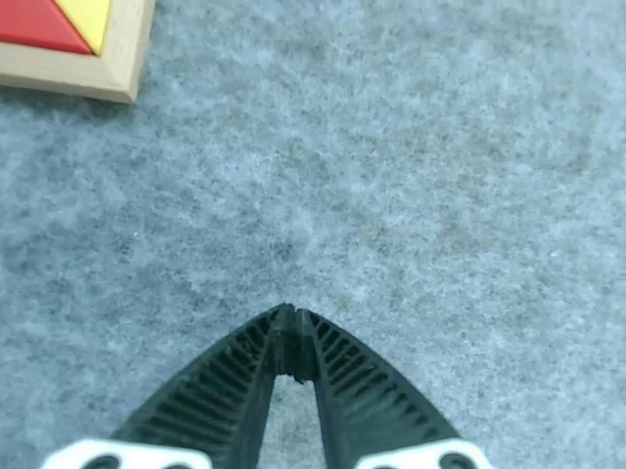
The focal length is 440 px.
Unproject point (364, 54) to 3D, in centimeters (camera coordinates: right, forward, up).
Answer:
(1.4, 14.5, 5.9)

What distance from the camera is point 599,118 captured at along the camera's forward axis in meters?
0.150

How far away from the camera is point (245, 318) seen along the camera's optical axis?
131 mm

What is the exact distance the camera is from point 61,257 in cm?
12.8

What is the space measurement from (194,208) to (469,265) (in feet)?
0.287

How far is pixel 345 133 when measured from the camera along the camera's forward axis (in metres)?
0.141

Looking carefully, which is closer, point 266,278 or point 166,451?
point 166,451

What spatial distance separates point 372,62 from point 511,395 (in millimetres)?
114

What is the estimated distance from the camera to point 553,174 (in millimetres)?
146

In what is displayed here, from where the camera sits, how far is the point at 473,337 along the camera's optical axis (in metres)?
0.138

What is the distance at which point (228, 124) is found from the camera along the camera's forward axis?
138 mm

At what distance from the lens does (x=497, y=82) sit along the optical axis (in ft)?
0.483

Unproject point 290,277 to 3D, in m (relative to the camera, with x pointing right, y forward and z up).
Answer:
(-0.010, 0.134, -0.013)

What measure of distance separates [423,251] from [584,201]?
5.7cm

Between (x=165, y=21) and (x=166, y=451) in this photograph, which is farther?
(x=165, y=21)

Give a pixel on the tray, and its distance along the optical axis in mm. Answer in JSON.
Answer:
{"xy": [108, 73], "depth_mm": 128}

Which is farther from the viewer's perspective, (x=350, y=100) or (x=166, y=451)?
(x=350, y=100)

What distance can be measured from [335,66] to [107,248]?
0.090m
